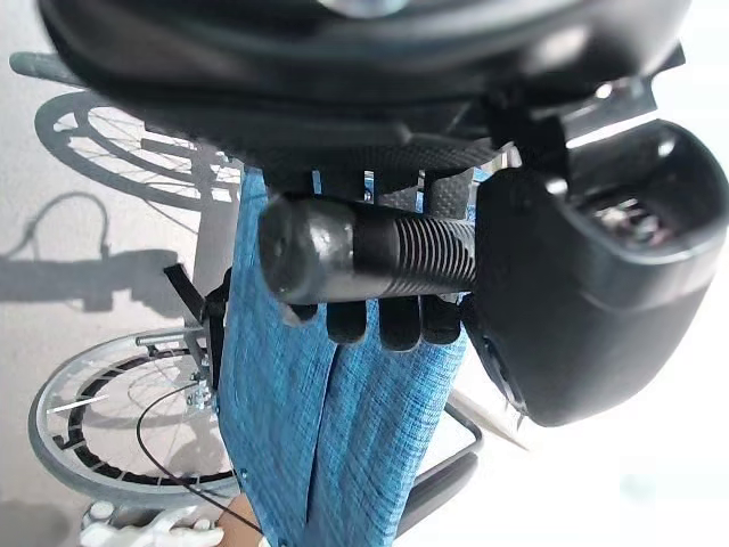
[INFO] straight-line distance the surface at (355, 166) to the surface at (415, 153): 1.5 centimeters
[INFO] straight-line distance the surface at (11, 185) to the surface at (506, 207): 77.6 centimeters
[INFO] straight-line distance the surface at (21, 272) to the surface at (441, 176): 78.8 centimeters
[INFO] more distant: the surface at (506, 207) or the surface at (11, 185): the surface at (11, 185)
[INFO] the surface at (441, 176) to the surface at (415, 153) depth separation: 4.0 centimeters
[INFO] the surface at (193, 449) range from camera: 92.9 centimeters
